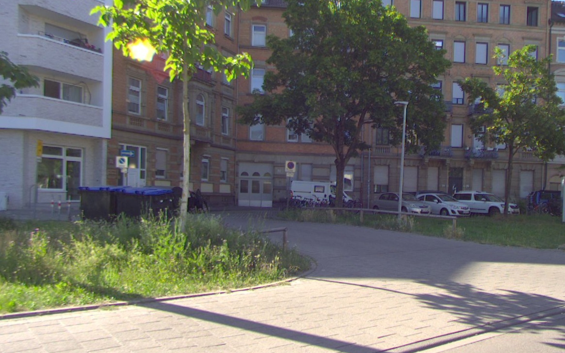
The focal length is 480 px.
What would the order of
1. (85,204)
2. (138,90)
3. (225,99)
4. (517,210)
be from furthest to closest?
(225,99) → (138,90) → (517,210) → (85,204)

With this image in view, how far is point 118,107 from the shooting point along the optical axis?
28697 mm

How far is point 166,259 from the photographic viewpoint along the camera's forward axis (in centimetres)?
803

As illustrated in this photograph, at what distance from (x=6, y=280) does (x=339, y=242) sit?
8088mm

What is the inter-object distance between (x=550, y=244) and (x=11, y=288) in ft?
43.1

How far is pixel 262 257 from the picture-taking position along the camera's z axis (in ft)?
28.6

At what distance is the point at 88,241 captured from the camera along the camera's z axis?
851 centimetres

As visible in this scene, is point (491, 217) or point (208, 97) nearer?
point (491, 217)

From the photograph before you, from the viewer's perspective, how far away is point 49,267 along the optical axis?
797cm

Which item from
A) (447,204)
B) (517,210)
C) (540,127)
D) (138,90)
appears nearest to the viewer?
(540,127)

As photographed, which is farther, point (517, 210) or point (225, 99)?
point (225, 99)

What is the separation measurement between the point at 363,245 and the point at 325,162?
27.2 meters

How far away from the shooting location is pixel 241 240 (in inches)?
348

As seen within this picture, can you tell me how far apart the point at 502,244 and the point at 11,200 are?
74.8 ft

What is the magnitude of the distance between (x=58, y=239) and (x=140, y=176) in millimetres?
21512

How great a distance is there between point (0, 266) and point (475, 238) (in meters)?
12.1

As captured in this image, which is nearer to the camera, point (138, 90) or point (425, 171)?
point (138, 90)

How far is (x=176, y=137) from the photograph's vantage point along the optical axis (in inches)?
1294

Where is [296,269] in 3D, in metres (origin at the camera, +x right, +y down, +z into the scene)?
(0.25, 1.56, 8.38)

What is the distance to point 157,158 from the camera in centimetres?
3156

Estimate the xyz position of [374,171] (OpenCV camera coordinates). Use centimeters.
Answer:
(771, -44, 3967)

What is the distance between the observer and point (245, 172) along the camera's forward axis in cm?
3992

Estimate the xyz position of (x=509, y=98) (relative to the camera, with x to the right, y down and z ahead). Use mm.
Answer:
(11720, -3904, 24169)
